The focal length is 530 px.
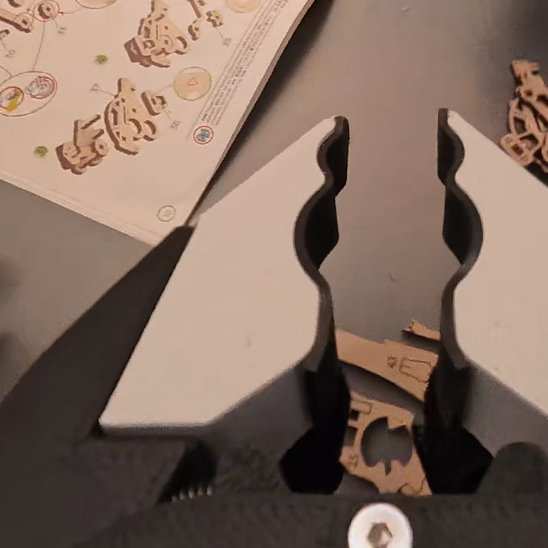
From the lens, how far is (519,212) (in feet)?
0.293

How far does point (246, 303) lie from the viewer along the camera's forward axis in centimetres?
8.5

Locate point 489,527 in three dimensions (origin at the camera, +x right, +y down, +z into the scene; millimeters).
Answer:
(21, 24, 53)

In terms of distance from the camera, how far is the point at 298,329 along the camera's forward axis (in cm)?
8.0

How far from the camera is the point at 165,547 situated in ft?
0.195

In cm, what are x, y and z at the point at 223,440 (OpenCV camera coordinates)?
(-0.5, 1.9, 7.2)

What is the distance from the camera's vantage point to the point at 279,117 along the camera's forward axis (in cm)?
22.1

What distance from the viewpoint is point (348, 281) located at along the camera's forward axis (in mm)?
198

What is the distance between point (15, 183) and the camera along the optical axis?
22.6 centimetres

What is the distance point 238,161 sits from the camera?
0.715 ft

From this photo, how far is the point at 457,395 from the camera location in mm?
74

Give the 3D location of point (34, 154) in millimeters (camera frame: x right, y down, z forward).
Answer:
(-88, -49, 227)
